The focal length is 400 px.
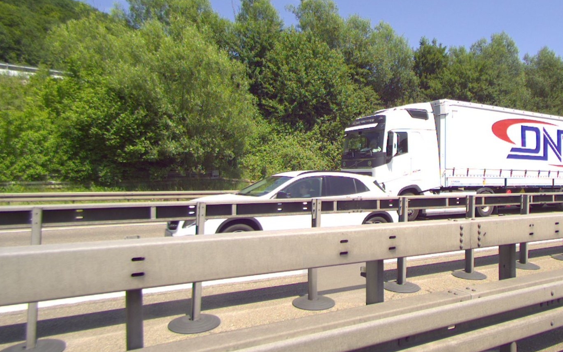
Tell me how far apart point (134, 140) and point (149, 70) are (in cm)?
334

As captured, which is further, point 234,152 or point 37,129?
point 234,152

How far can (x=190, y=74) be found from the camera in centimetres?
2255

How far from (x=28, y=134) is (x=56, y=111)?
3615mm

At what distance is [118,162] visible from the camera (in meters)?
21.2

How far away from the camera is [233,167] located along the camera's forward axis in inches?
992

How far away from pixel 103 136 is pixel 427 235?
58.8ft

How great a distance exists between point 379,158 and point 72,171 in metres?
14.7

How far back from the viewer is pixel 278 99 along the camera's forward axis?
3054 centimetres

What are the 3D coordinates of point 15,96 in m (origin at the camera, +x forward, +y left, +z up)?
(23.46, 14.21, 4.12)

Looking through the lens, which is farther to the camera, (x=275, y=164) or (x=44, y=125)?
(x=275, y=164)

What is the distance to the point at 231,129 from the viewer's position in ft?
72.6

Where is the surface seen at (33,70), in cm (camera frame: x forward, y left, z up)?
(2599, 1478, 611)

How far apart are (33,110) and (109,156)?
12.5 feet

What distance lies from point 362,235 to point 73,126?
18.8 meters

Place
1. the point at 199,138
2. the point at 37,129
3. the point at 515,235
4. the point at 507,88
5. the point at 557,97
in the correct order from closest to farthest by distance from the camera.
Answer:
the point at 515,235 < the point at 37,129 < the point at 199,138 < the point at 507,88 < the point at 557,97

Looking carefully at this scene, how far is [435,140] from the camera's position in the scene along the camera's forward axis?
536 inches

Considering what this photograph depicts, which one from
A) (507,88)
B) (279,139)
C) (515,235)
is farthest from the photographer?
(507,88)

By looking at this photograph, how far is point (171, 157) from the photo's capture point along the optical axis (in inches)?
895

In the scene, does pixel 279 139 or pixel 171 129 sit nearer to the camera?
pixel 171 129

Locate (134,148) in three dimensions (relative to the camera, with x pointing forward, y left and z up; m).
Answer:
(20.53, 7.04, 1.28)

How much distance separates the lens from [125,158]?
20526 millimetres

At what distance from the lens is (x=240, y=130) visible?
25762mm
